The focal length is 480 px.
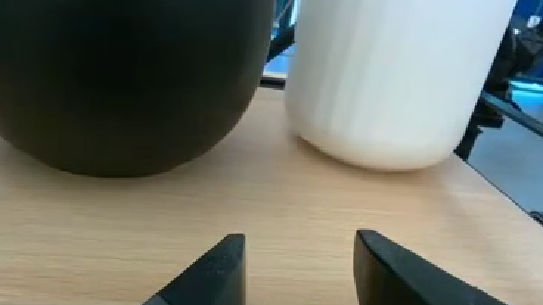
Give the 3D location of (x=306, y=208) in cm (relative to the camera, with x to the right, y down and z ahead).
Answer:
(1.2, 2.0, 17.4)

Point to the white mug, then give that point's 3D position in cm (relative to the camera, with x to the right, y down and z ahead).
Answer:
[405,40], at (4.4, -3.7, 16.1)

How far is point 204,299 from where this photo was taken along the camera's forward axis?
0.070 metres

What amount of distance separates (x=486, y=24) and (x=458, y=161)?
0.344 ft

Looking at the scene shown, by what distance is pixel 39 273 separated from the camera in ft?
0.376

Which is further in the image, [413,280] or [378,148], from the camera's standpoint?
[378,148]

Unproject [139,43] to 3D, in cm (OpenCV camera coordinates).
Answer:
(-3.6, -2.9, 12.9)

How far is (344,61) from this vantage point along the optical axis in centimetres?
16.9

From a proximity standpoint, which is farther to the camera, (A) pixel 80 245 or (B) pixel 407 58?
(B) pixel 407 58

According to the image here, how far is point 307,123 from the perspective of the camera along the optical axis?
18.7 cm

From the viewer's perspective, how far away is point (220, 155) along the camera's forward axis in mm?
202

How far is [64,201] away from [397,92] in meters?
0.116

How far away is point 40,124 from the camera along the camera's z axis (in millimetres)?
141

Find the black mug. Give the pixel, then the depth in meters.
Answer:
(104, 19), 0.124 meters

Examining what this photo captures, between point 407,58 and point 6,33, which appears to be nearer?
point 6,33

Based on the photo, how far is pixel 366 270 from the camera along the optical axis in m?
0.095

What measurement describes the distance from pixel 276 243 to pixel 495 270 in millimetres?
74

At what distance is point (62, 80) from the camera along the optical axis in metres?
0.131

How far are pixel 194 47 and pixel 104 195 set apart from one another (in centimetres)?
5.8
